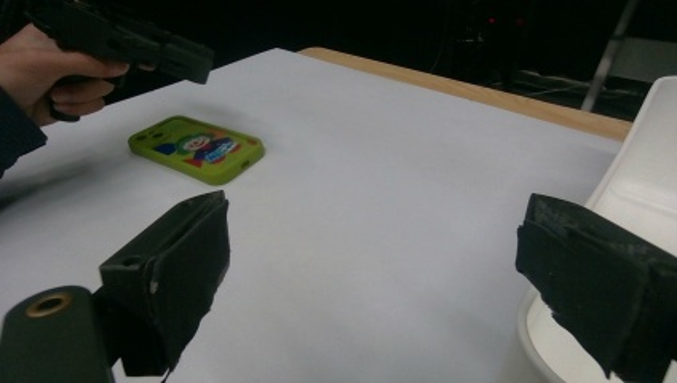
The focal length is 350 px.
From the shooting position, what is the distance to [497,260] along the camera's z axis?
247mm

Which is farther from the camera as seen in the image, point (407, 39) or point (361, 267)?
point (407, 39)

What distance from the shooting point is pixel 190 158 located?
0.35 m

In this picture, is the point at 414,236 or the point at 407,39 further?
the point at 407,39

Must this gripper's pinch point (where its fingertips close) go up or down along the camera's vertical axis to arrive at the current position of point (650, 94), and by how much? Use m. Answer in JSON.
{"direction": "up", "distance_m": 0.071}

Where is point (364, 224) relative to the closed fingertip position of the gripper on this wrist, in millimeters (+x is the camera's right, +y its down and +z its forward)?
(13, 21, 171)

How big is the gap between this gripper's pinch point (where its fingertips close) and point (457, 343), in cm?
13.8

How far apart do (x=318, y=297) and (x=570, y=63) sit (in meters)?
2.22

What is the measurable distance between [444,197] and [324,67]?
358 millimetres

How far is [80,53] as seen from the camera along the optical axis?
0.28 metres

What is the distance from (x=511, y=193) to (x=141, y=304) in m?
0.31

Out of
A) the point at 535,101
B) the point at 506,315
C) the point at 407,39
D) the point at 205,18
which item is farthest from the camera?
the point at 407,39

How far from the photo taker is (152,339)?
0.06 m

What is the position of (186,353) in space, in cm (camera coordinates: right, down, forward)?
(-9.1, 9.8, 20.7)

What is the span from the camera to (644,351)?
2.39 inches

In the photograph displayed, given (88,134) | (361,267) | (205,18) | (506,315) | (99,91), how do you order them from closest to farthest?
(506,315), (361,267), (99,91), (88,134), (205,18)

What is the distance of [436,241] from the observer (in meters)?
0.26

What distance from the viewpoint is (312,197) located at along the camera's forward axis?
314 mm

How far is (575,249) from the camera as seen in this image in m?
0.07

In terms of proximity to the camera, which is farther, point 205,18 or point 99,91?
point 205,18

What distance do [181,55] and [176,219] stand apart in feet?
0.90

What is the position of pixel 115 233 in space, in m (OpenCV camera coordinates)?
(-0.187, 0.036, 0.291)

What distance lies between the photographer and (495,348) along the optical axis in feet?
0.65

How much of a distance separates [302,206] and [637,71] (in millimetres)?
1654

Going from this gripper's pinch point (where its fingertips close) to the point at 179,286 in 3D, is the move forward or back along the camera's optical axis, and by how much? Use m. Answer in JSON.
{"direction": "back", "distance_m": 0.043}

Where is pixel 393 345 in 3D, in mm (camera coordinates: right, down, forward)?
(33, 91, 204)

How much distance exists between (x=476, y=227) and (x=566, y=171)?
0.406ft
